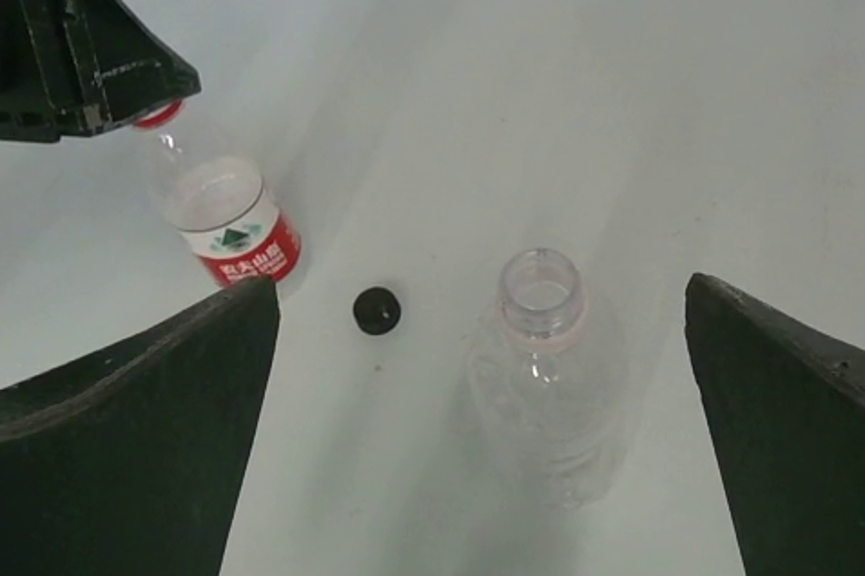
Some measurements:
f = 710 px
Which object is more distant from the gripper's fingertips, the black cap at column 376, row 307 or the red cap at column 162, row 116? black cap
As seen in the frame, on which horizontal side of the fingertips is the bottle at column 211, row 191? left
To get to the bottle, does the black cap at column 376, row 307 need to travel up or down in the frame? up
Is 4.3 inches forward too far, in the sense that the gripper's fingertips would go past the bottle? No
